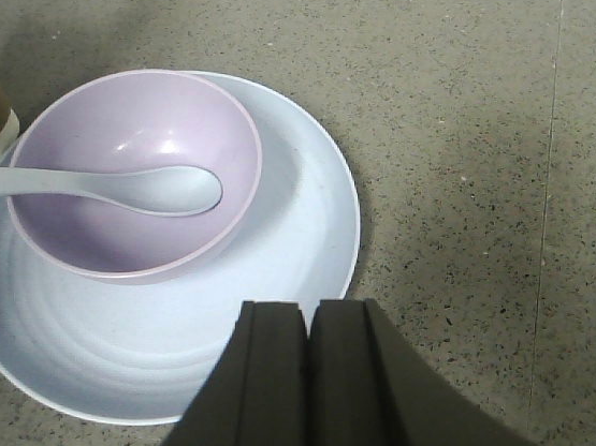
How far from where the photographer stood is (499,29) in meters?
0.42

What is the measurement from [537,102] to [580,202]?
0.279 ft

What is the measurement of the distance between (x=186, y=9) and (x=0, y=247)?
23.5 centimetres

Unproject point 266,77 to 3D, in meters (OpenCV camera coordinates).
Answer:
(-0.023, -0.108, 0.393)

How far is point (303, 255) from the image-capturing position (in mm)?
316

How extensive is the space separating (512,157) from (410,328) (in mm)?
145

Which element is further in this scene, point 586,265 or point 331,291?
point 586,265

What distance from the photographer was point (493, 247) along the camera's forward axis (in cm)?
33.0

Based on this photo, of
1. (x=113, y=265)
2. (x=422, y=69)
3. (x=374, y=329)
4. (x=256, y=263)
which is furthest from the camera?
(x=422, y=69)

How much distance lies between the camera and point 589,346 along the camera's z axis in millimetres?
301

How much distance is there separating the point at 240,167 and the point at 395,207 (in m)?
0.10

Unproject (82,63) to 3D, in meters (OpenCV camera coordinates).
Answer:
(-0.160, -0.119, 0.399)

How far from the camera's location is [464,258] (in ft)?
1.07

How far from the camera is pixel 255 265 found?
0.32 m

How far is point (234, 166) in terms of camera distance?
323 millimetres

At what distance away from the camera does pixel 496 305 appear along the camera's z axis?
0.31 m

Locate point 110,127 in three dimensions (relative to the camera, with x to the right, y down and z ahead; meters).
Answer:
(-0.113, -0.058, 0.325)

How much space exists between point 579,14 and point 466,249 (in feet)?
0.82

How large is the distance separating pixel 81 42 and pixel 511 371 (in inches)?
14.74

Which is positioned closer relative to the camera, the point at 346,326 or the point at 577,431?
the point at 346,326

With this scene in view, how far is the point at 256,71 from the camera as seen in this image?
397mm

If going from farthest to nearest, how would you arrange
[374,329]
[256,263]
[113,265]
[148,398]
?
[256,263], [113,265], [148,398], [374,329]

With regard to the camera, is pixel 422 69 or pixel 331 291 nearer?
pixel 331 291
